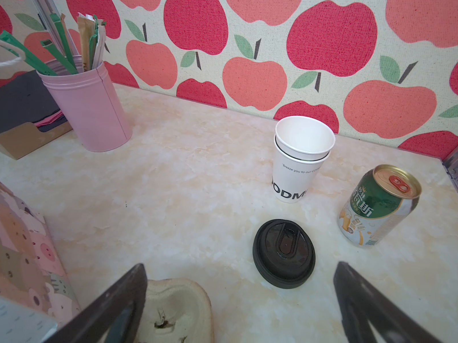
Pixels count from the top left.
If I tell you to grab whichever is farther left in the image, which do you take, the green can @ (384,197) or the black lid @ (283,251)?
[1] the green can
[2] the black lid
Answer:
[2] the black lid
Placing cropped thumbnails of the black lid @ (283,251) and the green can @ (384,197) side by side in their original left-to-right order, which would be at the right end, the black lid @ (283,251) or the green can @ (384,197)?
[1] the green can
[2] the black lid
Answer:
[1] the green can
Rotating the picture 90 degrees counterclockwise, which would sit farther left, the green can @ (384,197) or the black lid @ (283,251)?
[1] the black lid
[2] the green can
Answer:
[2] the green can
